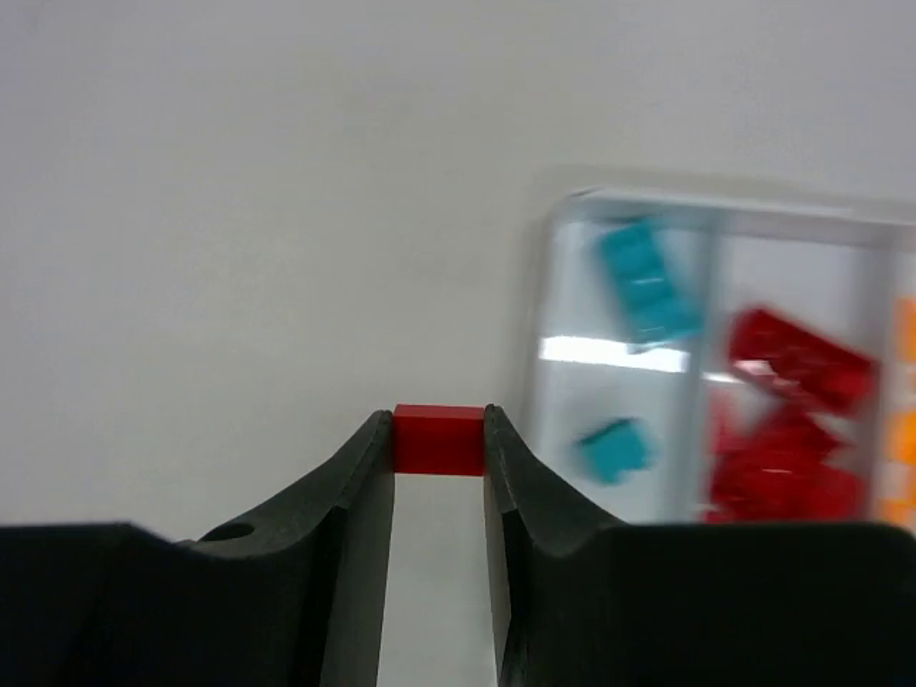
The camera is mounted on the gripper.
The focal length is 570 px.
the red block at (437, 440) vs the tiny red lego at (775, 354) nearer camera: red block
